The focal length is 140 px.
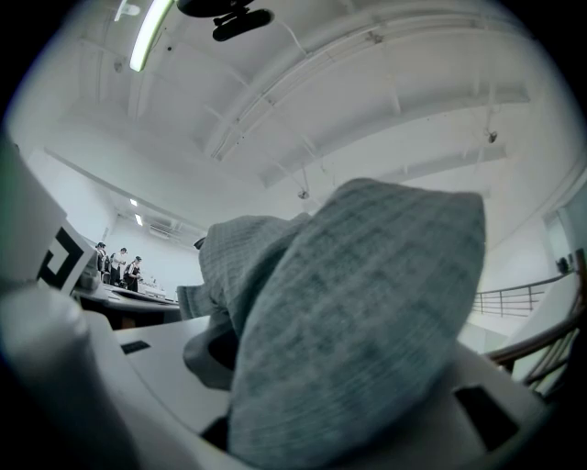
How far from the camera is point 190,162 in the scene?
176.3 centimetres

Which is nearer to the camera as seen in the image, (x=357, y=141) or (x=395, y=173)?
(x=357, y=141)

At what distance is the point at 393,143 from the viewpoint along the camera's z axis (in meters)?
1.95

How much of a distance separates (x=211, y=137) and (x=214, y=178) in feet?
2.27

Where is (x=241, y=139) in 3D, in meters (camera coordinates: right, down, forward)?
(-0.813, -1.475, 1.747)

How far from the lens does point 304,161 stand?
2377mm

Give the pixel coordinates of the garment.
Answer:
(367, 312)

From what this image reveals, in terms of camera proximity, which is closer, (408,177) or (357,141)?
(357,141)

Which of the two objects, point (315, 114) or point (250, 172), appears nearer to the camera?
point (315, 114)

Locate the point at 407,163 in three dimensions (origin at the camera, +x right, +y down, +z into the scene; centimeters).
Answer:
(237.5, -156.4, 226.8)

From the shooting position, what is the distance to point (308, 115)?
165.2 cm

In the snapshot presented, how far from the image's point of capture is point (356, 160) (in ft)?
8.00

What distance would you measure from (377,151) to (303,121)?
149.9 cm

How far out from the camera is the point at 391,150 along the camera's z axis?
6.819 feet

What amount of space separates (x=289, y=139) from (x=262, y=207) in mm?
1491

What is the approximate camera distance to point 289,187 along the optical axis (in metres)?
3.05

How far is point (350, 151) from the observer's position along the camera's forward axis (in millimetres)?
2266

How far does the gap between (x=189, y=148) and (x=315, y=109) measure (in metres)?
2.07
